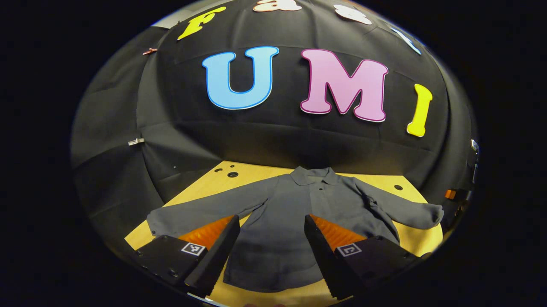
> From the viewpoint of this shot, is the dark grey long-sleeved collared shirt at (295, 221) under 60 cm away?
Yep.
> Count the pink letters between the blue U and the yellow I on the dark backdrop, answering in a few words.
One pink letter
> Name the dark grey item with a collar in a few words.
A long-sleeved shirt
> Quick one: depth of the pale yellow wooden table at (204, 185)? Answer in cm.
Approximately 54.6 cm.
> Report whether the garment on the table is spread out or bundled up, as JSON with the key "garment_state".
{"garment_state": "spread out"}
